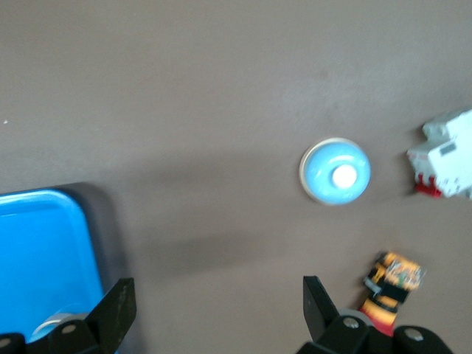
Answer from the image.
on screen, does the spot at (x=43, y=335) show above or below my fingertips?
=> below
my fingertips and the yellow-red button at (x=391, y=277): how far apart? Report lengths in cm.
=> roughly 19.6 cm
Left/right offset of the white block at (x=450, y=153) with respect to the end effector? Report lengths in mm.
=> right by 197 mm
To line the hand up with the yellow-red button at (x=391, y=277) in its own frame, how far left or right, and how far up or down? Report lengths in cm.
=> right by 16.0 cm, down by 4.9 cm
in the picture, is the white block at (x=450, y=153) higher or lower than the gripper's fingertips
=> higher
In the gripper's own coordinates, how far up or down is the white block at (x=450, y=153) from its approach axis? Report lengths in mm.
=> up by 71 mm
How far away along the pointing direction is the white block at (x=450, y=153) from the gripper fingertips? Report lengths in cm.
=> roughly 9.0 cm
